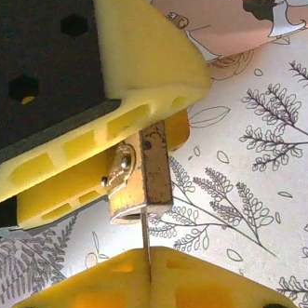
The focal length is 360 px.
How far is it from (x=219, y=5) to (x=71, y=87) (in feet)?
0.26

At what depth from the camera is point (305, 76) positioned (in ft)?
0.43

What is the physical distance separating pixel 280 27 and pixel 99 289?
113 mm

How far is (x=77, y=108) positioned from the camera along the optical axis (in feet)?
0.22

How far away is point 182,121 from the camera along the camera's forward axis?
11.9 cm

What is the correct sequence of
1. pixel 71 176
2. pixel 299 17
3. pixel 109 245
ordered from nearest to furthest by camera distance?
pixel 71 176 < pixel 299 17 < pixel 109 245

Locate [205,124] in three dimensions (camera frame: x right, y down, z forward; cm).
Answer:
(2.2, -1.3, 15.5)

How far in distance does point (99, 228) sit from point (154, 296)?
113 millimetres

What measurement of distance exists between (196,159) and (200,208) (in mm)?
21

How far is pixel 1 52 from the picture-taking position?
0.226 feet

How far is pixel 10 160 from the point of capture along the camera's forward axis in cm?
6.9

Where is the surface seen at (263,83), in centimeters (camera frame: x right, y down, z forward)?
(4.3, -2.8, 14.2)

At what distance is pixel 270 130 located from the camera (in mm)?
134

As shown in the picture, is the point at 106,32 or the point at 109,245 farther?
the point at 109,245

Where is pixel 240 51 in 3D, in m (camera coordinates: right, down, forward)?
(0.036, -0.043, 0.151)

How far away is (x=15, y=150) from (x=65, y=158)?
1.6 cm

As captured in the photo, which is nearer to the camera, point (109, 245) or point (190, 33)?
point (190, 33)

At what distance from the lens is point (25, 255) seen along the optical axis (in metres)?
0.21

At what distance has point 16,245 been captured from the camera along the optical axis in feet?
0.74

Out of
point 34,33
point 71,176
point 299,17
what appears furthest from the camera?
point 299,17

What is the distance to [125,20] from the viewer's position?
0.08 m

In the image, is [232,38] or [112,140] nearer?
[112,140]
